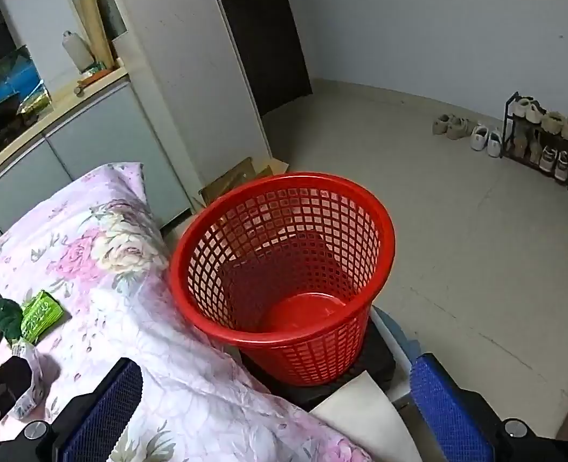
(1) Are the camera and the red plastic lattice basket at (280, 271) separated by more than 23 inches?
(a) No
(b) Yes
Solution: (a) No
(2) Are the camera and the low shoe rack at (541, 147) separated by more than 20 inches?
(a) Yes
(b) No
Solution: (a) Yes
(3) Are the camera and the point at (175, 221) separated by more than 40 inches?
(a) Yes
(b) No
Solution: (a) Yes
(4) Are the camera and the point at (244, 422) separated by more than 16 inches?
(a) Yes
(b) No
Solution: (b) No
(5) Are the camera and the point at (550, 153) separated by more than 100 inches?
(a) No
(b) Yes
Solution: (a) No
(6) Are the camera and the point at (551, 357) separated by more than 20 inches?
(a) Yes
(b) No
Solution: (a) Yes
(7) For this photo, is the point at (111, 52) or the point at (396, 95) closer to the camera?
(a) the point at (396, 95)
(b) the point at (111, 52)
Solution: (b) the point at (111, 52)
